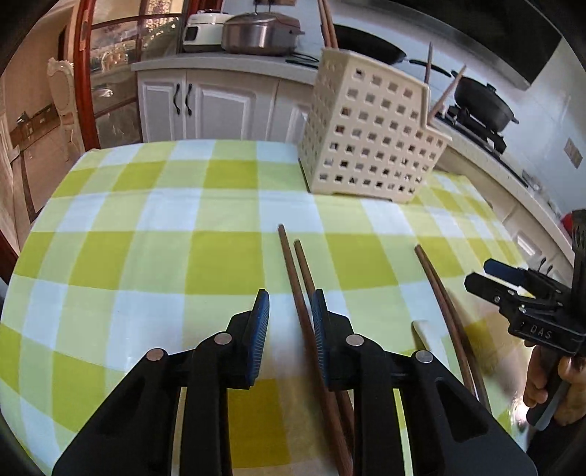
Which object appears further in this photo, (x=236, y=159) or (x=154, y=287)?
(x=236, y=159)

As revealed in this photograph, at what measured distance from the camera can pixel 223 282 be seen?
0.149 metres

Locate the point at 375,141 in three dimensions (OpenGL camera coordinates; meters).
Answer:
(0.076, 0.094, -0.188)

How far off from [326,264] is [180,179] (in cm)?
17.1

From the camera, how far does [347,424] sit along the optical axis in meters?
0.100

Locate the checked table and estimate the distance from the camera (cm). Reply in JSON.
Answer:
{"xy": [154, 264], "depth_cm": 14.4}

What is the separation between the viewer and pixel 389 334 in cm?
14.6

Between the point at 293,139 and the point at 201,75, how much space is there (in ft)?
1.305

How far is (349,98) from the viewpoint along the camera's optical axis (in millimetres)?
153

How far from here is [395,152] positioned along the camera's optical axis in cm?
19.9

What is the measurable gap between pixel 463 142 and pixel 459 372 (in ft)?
1.563

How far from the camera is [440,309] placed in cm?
16.7

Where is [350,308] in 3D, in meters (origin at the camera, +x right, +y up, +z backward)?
(0.041, -0.048, -0.155)

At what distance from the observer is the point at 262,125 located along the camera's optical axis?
1.981 feet

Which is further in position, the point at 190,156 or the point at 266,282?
the point at 190,156

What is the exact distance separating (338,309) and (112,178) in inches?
10.86

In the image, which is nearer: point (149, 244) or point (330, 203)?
point (149, 244)

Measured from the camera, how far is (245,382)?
6.5cm

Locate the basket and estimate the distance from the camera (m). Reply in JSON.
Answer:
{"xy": [370, 132], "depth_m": 0.180}
